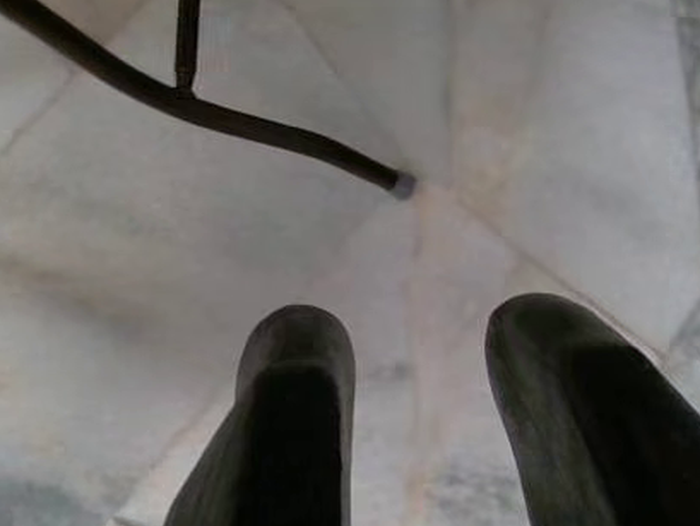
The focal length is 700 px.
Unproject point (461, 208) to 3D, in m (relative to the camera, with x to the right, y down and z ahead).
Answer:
(0.112, -0.054, 0.695)

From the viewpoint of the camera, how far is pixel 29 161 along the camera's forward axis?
67.5cm

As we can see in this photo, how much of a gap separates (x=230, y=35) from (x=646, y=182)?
45.3 cm

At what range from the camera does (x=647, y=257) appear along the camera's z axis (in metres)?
0.703

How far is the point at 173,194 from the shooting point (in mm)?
676

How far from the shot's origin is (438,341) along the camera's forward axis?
66.7 cm

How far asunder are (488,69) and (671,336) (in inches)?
13.03

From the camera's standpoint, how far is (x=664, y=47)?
75.6 cm

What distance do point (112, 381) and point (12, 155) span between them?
24.5 centimetres

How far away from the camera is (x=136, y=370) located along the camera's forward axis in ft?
2.094

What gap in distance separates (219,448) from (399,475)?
59.9 cm

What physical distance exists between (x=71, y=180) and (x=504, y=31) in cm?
47.0

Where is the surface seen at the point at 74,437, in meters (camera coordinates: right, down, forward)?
(-0.256, 0.162, 0.625)

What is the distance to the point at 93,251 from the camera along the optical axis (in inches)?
26.00

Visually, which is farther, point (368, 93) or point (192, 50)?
point (368, 93)

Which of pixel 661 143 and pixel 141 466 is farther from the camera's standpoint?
pixel 661 143

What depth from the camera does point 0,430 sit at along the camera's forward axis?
623 mm

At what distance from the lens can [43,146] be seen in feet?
2.231

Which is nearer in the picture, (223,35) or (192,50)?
(192,50)

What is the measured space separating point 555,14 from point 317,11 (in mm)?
254

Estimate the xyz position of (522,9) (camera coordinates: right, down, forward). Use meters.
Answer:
(0.184, -0.269, 0.751)
